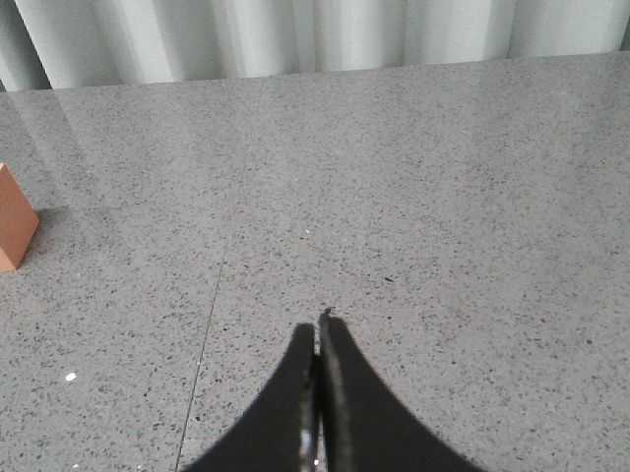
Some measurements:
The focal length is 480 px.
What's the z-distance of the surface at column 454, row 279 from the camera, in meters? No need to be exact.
Approximately 0.34 m.

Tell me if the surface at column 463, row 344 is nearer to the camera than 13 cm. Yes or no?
No.

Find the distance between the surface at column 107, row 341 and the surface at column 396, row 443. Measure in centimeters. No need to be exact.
Approximately 30 cm.

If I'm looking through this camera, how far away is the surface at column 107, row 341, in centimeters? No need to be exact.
Approximately 32 cm.

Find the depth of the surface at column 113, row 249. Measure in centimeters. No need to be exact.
Approximately 39 cm.

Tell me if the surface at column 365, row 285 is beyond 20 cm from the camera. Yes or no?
Yes.

